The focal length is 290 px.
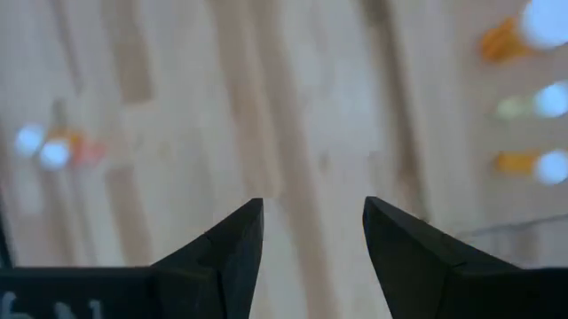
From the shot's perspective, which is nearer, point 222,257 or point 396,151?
point 222,257

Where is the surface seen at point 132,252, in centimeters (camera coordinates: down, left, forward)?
(11.7, 19.9, 36.6)

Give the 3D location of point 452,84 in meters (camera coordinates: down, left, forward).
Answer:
(-0.080, -0.170, 0.297)

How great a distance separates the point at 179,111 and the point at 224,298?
1.077 feet

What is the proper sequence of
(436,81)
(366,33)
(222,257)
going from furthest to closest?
(366,33) → (436,81) → (222,257)

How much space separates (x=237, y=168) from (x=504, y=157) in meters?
0.294

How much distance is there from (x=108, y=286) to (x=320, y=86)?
33.4 centimetres

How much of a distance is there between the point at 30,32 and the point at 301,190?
15.30 inches

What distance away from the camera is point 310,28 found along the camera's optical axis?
0.343 meters

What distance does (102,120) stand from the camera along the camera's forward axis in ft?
1.175

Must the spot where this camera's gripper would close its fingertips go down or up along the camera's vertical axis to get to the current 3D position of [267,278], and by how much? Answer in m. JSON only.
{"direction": "down", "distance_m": 0.129}

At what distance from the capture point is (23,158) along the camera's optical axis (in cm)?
36.4

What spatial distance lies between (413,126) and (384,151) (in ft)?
0.175

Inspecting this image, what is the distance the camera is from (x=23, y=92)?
359 mm

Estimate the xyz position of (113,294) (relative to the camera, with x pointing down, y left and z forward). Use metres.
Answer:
(0.017, 0.022, 0.036)

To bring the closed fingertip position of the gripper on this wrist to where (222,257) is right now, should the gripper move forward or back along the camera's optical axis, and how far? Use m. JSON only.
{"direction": "back", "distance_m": 0.047}

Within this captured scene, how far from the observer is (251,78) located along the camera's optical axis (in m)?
0.349

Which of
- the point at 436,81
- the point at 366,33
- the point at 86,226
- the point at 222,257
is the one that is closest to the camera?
the point at 222,257

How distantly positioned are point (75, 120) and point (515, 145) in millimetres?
508

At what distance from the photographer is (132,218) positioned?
364mm

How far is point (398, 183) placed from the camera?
0.350 metres

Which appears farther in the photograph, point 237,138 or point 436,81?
point 237,138

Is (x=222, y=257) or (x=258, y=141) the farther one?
(x=258, y=141)

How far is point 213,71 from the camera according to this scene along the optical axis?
35.0 cm

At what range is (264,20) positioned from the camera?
0.344m

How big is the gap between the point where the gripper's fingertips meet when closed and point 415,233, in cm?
4.1

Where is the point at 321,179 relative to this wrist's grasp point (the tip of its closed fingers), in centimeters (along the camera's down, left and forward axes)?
(0.4, -3.1, 24.4)
